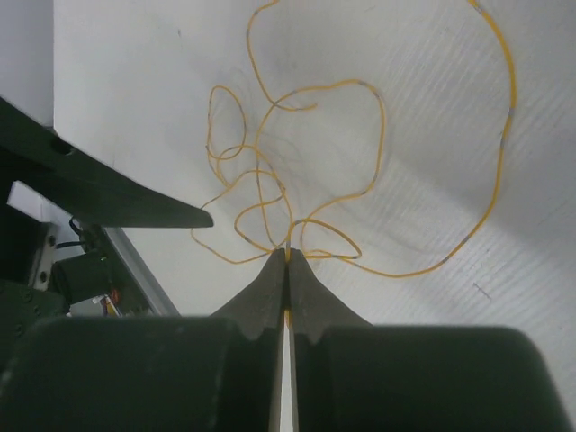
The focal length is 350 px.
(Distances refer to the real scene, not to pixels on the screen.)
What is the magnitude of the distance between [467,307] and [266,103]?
189mm

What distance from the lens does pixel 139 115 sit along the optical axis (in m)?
0.37

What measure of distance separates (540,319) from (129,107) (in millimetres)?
405

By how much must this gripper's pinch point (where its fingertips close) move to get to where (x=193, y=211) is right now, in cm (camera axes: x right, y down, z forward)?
(-5.5, -2.1, 5.5)

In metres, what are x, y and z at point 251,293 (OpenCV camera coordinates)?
(-0.010, 0.020, 0.094)

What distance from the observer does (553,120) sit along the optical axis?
0.506ft

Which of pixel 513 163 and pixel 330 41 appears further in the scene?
pixel 330 41

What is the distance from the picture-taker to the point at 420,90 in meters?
0.19

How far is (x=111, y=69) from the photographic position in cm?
38.8

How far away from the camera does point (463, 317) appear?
0.651ft

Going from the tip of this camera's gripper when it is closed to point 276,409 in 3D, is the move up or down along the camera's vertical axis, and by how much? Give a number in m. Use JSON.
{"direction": "down", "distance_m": 0.021}

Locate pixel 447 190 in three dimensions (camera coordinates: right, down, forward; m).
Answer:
(0.086, -0.015, 0.190)

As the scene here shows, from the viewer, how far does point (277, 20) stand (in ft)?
0.77

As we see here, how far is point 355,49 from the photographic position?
205mm

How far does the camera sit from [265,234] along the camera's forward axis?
28.7 centimetres

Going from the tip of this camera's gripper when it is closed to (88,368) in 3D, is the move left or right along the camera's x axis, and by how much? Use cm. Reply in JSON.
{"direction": "left", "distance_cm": 1.6}

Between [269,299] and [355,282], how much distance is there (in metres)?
0.16

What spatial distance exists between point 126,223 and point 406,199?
163 millimetres

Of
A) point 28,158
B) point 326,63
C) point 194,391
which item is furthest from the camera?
point 326,63

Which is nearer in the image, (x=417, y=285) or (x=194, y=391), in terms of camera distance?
(x=194, y=391)

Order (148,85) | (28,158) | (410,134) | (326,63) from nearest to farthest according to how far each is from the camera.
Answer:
(28,158) < (410,134) < (326,63) < (148,85)

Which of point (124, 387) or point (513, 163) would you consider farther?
point (513, 163)

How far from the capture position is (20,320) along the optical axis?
0.15 metres

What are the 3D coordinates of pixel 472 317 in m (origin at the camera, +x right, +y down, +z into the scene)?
(0.103, 0.056, 0.195)

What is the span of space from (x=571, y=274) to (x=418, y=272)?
0.242 ft

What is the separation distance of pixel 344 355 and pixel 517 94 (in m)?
0.18

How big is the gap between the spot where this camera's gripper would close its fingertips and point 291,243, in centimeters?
12.2
